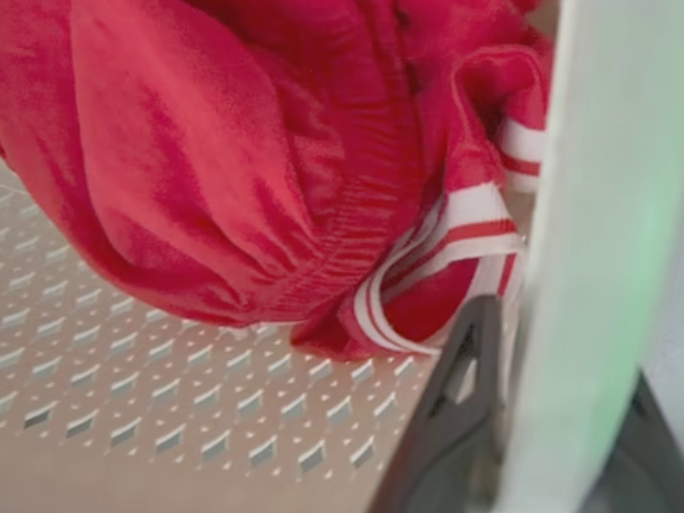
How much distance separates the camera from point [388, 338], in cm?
About 19.6 cm
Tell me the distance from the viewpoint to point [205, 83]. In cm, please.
About 17.0 cm
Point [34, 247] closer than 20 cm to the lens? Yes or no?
No
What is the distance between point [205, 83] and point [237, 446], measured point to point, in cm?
About 9.8 cm
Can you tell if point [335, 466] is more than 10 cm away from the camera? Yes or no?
Yes
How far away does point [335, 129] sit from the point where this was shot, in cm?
About 17.6 cm
